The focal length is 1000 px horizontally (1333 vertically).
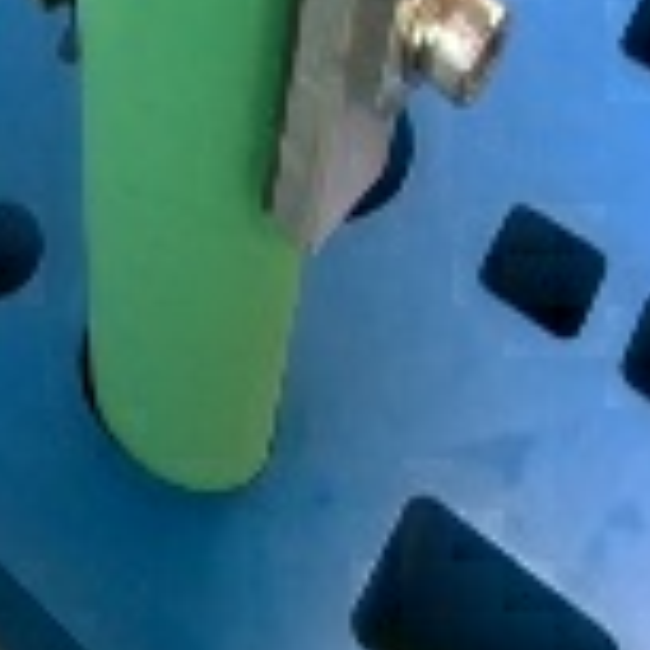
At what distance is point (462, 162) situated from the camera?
0.826ft

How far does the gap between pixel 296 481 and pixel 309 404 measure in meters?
0.014

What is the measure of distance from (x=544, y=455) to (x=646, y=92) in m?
0.088

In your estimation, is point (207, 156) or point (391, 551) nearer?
point (207, 156)

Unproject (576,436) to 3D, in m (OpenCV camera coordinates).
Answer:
(0.051, 0.017, 0.221)

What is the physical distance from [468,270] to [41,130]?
4.21 inches

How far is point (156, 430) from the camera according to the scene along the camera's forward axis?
0.190m

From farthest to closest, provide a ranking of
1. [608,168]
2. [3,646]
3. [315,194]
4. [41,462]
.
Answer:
[608,168] → [3,646] → [41,462] → [315,194]

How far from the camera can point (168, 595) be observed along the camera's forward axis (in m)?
0.195

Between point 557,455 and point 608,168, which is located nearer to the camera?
point 557,455

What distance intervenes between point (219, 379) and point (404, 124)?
9.9 centimetres

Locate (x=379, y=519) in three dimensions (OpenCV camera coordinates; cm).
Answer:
(1.0, 2.9, 20.7)

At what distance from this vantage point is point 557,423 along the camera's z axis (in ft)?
0.727

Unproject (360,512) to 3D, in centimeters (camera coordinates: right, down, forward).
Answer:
(0.6, 2.8, 20.8)

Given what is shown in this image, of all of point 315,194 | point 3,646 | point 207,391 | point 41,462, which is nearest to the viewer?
point 315,194

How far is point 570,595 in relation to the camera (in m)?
0.205

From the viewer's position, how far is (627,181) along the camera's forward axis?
0.254m

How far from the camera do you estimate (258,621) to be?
19.5cm

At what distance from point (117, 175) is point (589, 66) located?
157mm

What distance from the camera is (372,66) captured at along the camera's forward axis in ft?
0.415

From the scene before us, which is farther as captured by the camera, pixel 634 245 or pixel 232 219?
pixel 634 245

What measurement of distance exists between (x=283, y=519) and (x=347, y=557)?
1.4 cm

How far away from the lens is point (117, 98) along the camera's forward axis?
0.468 feet
